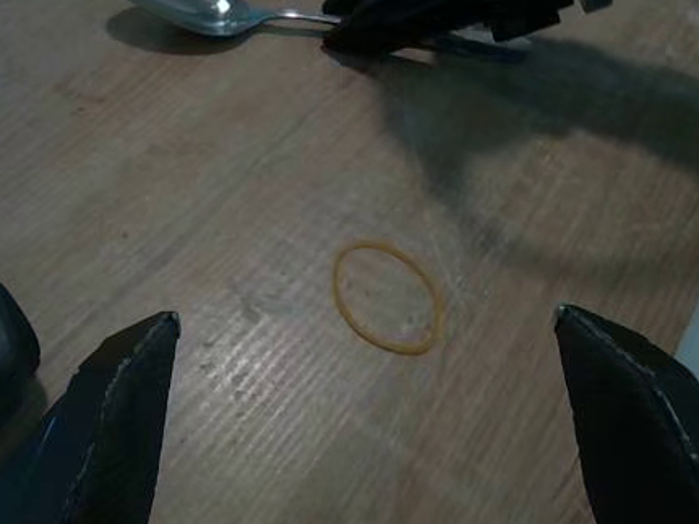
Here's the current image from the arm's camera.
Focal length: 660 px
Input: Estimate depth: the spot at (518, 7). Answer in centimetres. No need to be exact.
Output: 26 cm
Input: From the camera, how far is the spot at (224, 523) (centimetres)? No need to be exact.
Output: 17 cm
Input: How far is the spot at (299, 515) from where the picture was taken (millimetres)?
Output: 179 mm
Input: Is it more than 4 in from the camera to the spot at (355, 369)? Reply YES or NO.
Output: YES
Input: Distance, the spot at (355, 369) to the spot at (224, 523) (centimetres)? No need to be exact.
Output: 6 cm
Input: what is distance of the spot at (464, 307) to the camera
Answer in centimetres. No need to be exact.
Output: 23 cm
